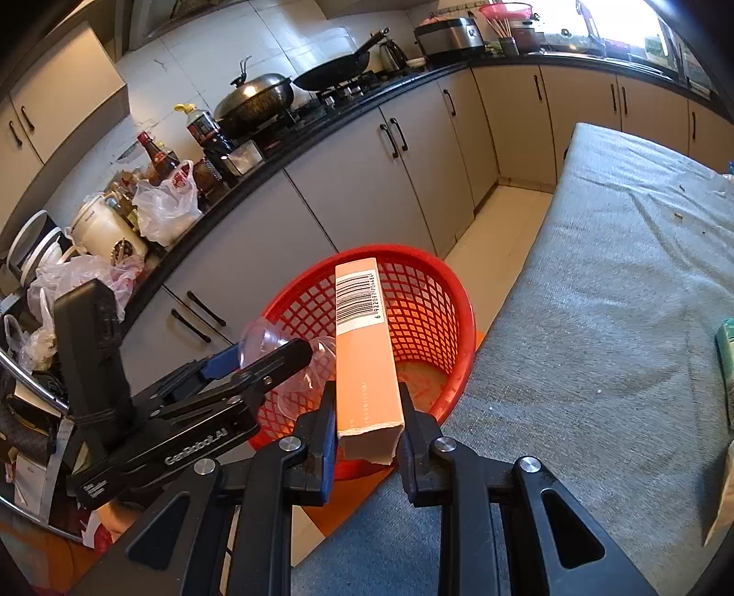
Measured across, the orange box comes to 0.02 meters.
